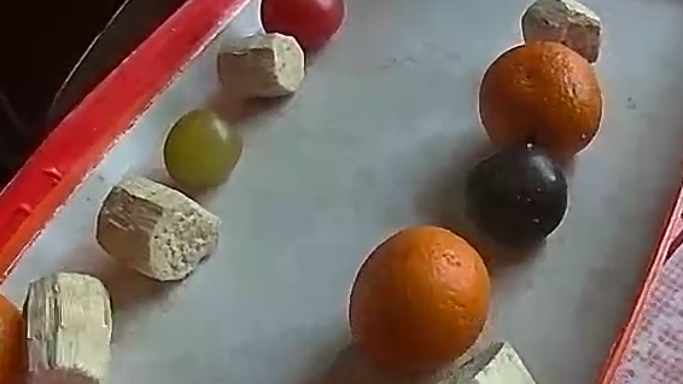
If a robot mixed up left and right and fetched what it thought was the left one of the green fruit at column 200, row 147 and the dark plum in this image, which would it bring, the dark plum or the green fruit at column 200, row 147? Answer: the dark plum
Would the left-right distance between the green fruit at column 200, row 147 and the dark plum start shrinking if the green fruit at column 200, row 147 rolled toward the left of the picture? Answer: no
